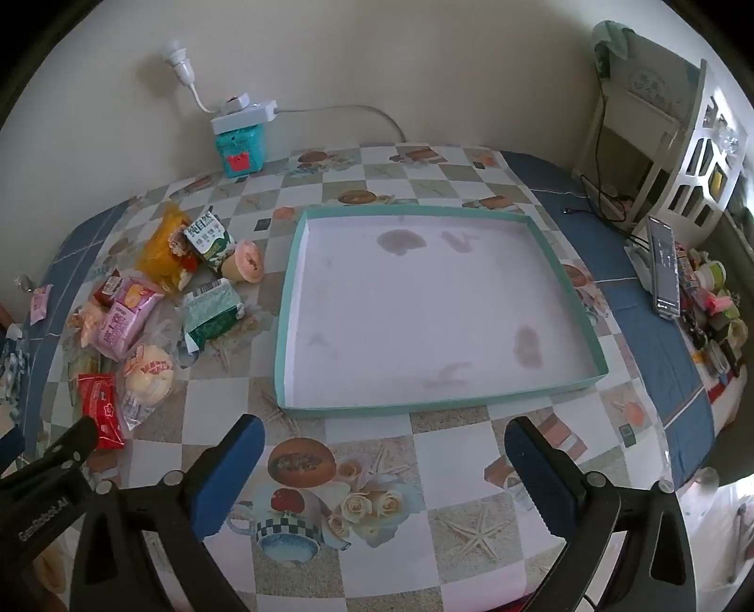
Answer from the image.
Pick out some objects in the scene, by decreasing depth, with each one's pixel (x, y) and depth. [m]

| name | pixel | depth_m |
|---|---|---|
| teal box | [242, 152] | 0.383 |
| white power strip | [255, 114] | 0.339 |
| white rectangular tray | [385, 310] | 0.272 |
| green snack bag | [213, 243] | 0.270 |
| pink jelly cup | [246, 264] | 0.268 |
| orange snack bag | [168, 259] | 0.248 |
| teal box | [288, 328] | 0.247 |
| green snack bag | [210, 310] | 0.236 |

